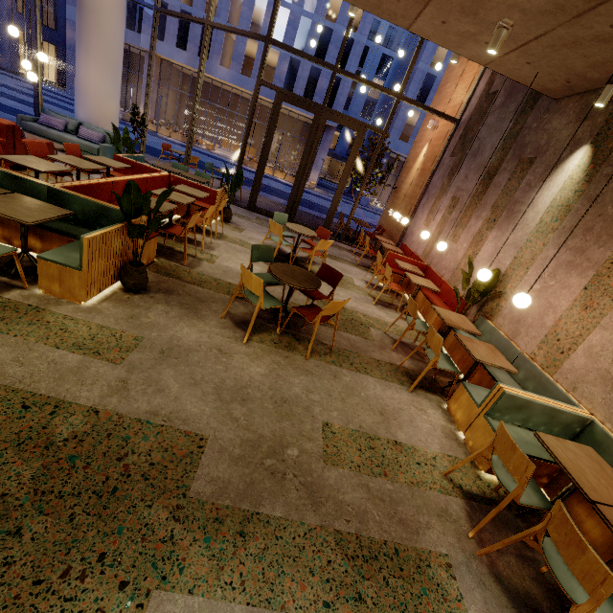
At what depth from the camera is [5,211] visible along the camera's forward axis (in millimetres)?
3051

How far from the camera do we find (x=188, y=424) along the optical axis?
256 centimetres

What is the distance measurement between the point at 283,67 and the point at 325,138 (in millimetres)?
6978

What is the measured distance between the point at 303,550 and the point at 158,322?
2723mm

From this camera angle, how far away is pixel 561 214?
4.73m

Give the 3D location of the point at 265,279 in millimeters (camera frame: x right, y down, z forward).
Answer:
(-609, -408, 4582)

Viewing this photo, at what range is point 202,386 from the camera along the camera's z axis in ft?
9.75

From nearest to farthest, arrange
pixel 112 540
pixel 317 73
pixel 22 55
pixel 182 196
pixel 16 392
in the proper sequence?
pixel 112 540
pixel 16 392
pixel 182 196
pixel 317 73
pixel 22 55

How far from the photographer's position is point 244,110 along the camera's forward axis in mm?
36312

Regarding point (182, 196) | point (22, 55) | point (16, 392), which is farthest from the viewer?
point (22, 55)

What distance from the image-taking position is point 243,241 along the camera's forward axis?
728 cm

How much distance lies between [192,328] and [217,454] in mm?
1725

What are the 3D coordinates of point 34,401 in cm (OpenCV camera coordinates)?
(-204, 71, 229)

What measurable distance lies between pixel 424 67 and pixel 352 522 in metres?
36.3

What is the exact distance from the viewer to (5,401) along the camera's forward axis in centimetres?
222

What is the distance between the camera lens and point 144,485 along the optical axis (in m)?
2.05

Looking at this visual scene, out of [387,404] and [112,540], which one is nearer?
[112,540]

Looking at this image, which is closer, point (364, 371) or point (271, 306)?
point (271, 306)

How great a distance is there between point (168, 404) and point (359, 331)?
3.31m

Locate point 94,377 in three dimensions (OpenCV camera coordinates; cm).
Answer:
(-183, 62, 264)

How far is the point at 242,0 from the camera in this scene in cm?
2830

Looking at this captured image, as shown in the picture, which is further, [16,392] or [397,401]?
[397,401]

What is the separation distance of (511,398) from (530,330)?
1890 millimetres
